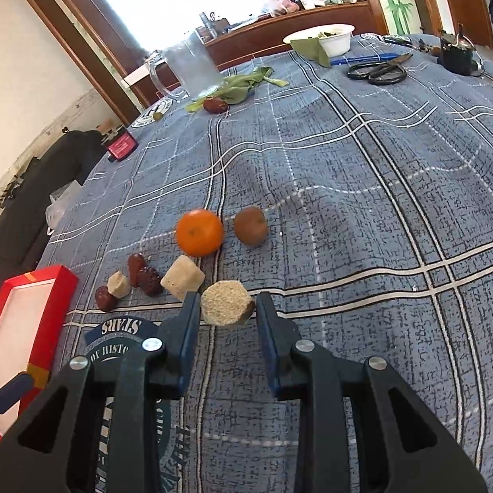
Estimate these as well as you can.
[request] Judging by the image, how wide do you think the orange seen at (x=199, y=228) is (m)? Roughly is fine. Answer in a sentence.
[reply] From the image, the width of the orange seen at (x=199, y=228) is estimated at 0.03 m.
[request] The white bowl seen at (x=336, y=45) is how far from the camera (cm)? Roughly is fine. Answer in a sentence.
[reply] The white bowl seen at (x=336, y=45) sits 30 cm from the camera.
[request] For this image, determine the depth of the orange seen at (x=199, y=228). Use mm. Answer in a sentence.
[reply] From where the picture was taken, the orange seen at (x=199, y=228) is about 168 mm away.
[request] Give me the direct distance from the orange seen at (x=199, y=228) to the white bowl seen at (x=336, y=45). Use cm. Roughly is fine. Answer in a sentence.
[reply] Between the orange seen at (x=199, y=228) and the white bowl seen at (x=336, y=45), the distance is 42 cm.
